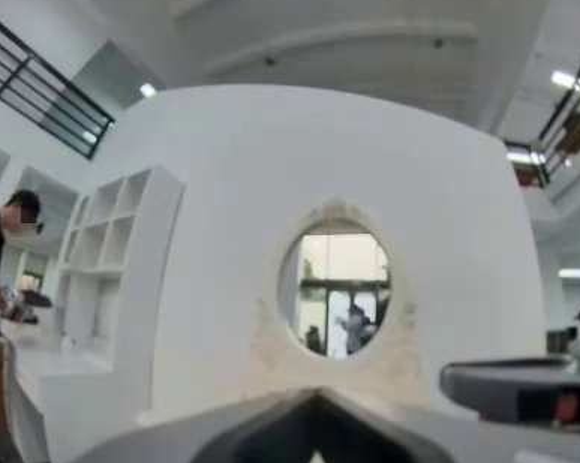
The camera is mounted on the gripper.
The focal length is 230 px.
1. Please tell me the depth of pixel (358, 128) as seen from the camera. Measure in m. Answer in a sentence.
In this image, the depth of pixel (358, 128) is roughly 1.171 m.
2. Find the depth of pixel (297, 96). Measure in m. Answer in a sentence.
The camera sees pixel (297, 96) at a depth of 1.476 m.
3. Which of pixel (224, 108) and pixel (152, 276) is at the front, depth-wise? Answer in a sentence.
Of pixel (224, 108) and pixel (152, 276), the camera is closer to pixel (152, 276).
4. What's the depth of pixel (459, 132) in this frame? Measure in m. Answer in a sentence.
From the lens, pixel (459, 132) is about 0.992 m away.
